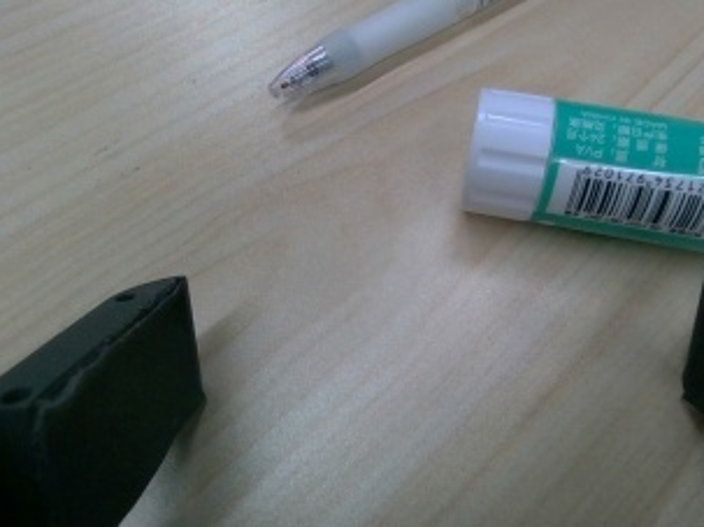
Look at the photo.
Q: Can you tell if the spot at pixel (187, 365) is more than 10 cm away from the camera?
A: Nope
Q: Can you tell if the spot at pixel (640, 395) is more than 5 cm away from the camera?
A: Yep
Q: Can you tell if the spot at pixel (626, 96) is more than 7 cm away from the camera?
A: Yep
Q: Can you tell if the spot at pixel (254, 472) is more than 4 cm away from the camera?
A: Yep
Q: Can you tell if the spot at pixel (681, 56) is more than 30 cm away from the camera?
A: Nope
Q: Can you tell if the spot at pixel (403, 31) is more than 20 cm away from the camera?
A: Nope
